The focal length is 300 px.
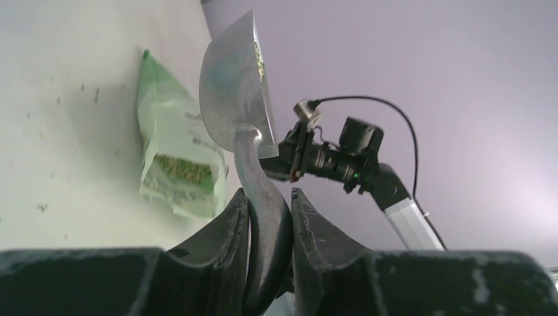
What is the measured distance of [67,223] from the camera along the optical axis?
12.39 inches

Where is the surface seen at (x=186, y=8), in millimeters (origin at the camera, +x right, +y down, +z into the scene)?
(-241, -388, 763)

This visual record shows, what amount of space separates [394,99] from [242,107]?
0.749 metres

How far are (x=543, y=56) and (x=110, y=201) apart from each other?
0.974 metres

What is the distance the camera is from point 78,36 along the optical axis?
395mm

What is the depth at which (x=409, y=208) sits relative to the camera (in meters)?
0.523

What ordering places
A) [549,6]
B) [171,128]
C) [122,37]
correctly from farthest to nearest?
1. [549,6]
2. [122,37]
3. [171,128]

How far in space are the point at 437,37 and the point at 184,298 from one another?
91.1cm

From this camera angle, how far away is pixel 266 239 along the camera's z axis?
111mm

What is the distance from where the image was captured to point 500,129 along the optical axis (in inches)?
30.42

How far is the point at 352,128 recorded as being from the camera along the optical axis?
20.55 inches

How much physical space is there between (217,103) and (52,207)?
255 millimetres

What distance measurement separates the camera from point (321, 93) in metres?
0.864

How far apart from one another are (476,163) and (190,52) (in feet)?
2.597

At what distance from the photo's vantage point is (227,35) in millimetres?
173

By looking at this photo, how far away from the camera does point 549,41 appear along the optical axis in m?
0.720

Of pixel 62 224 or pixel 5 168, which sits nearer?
pixel 5 168

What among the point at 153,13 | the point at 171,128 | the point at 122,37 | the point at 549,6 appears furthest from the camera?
the point at 549,6

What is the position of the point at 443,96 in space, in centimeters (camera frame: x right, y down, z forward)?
(43.5, -16.3, 79.1)

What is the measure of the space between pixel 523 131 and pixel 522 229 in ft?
0.857

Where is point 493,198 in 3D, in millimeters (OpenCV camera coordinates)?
(574, 109, 801)

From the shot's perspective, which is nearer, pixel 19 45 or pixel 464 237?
pixel 19 45

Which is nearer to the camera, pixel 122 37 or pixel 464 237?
pixel 122 37
